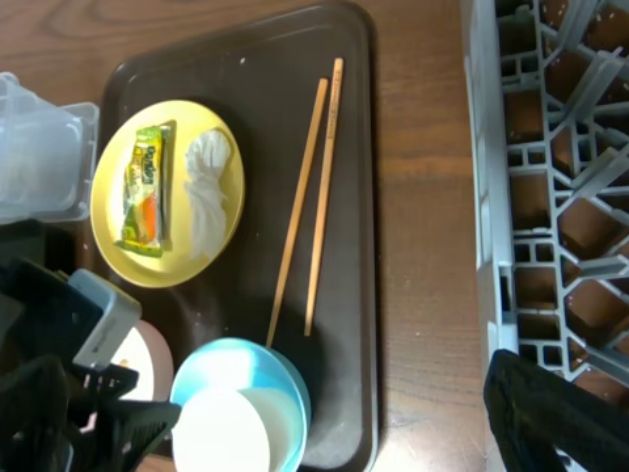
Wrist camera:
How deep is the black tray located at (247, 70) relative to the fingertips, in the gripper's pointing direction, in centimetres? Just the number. 36.5
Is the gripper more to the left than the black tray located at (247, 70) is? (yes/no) no
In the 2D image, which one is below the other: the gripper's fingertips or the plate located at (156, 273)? the gripper's fingertips
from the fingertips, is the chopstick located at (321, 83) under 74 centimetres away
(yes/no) yes
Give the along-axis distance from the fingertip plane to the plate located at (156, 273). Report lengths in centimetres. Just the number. 29.4
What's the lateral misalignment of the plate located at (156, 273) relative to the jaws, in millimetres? 112 to the left
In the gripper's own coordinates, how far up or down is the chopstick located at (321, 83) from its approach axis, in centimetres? 3.7 up
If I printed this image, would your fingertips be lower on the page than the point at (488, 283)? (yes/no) yes
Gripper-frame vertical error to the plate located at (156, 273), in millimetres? 139 down
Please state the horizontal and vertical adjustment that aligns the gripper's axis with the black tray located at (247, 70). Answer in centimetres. 2.2 to the left; 4.5 up
